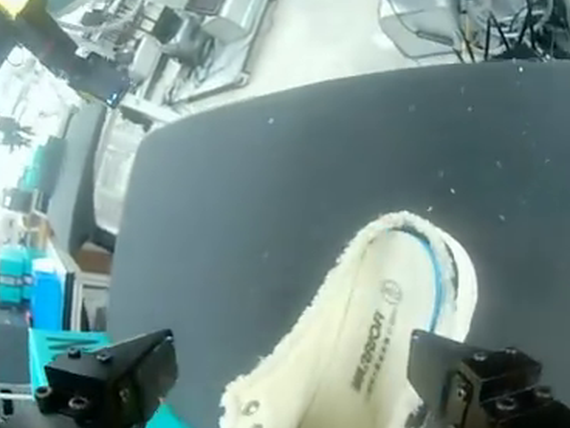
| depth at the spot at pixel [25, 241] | 390.8 centimeters |
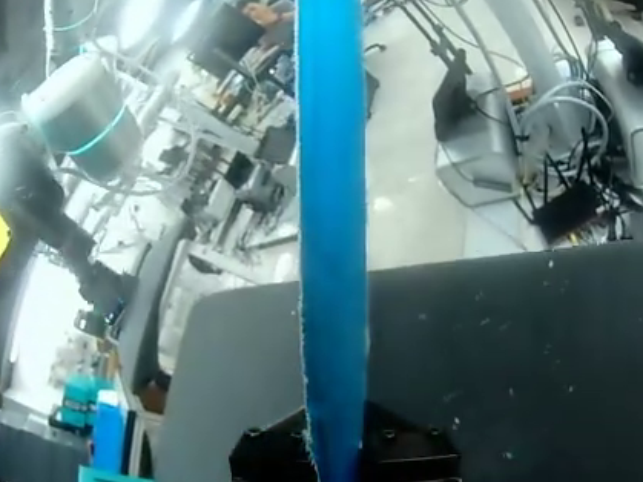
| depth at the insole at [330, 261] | 5.3 centimeters |
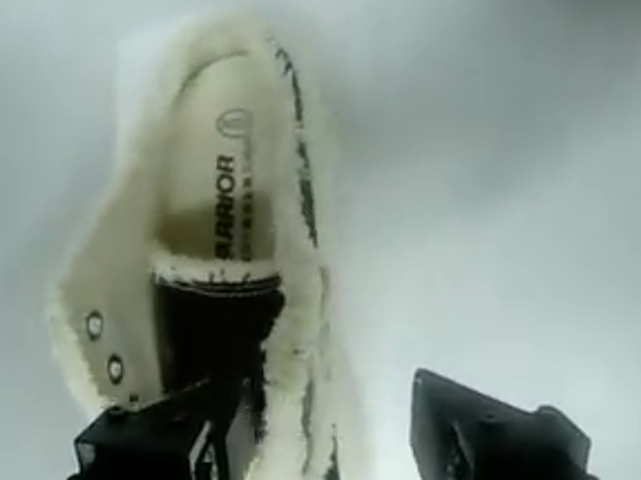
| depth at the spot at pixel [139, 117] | 22.8 centimeters |
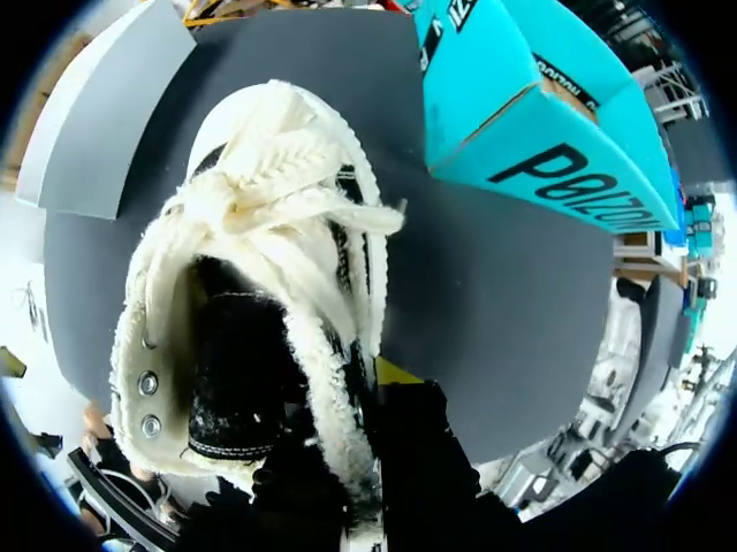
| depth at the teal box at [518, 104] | 8.5 centimeters |
